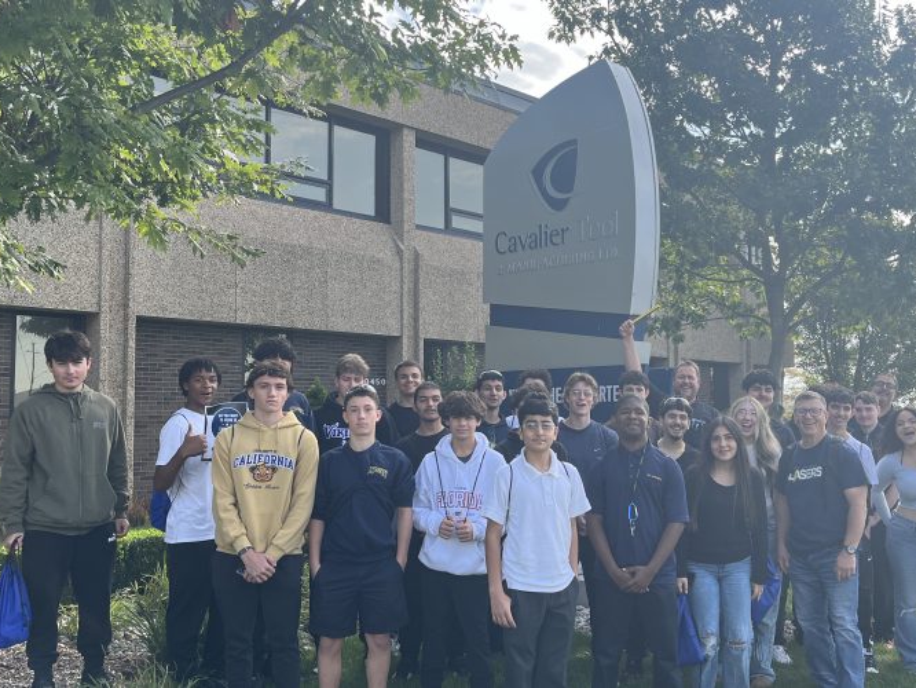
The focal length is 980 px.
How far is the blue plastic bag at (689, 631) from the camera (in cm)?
542.6
